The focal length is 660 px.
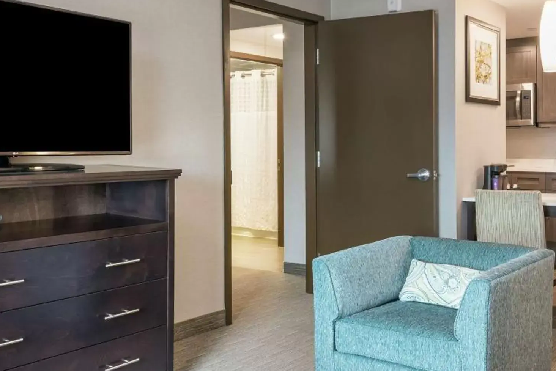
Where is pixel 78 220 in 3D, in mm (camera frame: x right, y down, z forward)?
(-902, 165, 3163)

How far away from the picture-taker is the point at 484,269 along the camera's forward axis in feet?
8.85

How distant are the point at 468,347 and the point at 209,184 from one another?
7.52ft

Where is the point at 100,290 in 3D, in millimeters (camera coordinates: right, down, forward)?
(-731, 443, 2865)

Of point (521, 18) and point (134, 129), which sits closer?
point (134, 129)

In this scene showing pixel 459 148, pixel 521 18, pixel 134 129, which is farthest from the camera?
pixel 521 18

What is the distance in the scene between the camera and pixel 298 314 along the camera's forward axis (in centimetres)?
450

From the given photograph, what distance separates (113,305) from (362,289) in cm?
108

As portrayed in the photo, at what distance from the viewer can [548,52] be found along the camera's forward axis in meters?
3.91

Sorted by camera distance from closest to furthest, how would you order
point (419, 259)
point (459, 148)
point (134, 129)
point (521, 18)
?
point (419, 259) < point (134, 129) < point (459, 148) < point (521, 18)

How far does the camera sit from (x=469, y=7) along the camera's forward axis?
4.52 m

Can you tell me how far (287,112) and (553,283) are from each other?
332 cm

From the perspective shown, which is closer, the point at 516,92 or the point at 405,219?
the point at 405,219

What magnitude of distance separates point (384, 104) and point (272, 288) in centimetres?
176

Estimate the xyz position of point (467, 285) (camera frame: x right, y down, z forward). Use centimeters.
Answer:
(66, 35, 222)

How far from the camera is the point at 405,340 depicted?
2.30 m

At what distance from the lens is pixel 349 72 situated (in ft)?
15.8

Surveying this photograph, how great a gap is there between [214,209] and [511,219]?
5.96 ft

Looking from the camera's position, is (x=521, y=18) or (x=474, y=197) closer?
(x=474, y=197)

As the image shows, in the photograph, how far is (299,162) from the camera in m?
5.74

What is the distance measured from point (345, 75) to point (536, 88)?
246 centimetres

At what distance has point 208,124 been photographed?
4.07 meters

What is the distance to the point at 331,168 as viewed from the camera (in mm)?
4908
